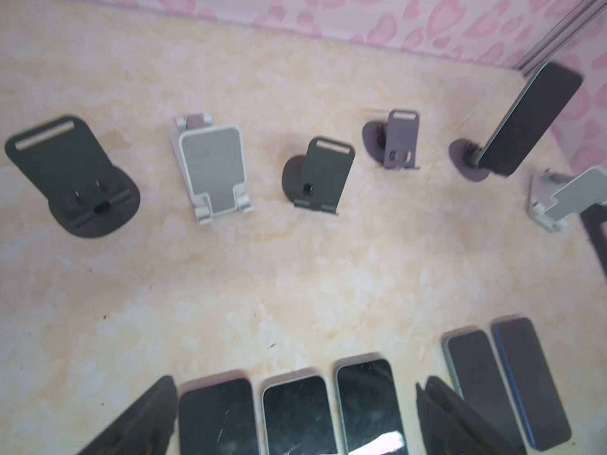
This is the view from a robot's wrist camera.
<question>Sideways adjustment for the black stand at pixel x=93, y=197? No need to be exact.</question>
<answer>Left: 8 inches.</answer>
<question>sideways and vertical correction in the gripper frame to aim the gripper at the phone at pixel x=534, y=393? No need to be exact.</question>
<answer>Right: 13 inches and down: 10 inches.</answer>
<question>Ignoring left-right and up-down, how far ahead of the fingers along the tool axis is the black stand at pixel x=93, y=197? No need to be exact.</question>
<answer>8 inches.</answer>
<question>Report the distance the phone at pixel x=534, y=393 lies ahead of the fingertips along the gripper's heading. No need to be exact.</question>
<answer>7 inches.</answer>
